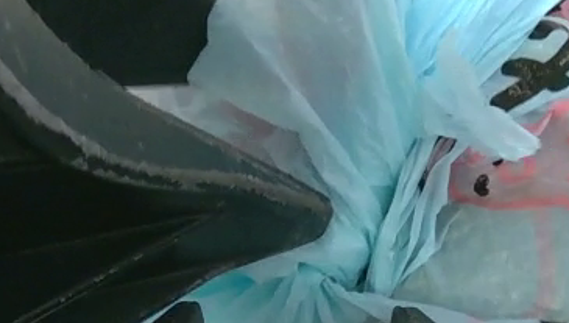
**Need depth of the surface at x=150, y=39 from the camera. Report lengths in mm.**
About 160 millimeters from the camera.

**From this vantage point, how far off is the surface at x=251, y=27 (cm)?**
Approximately 15.7 centimeters.

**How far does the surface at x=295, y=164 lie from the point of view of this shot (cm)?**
That's 15.8 centimeters.

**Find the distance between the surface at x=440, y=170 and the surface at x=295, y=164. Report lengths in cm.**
Approximately 3.3 centimeters.

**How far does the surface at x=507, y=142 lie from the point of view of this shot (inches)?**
I'd say 5.7 inches.

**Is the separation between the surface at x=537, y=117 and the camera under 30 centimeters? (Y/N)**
Y

